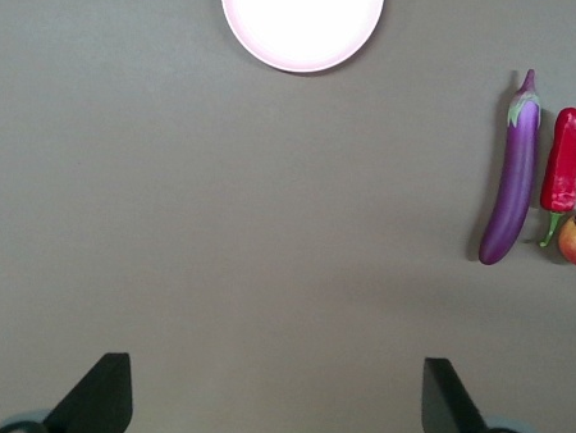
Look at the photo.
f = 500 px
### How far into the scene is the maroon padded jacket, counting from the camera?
Not found

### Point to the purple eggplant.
(512, 178)

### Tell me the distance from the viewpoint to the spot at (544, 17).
Approx. 23.7 inches

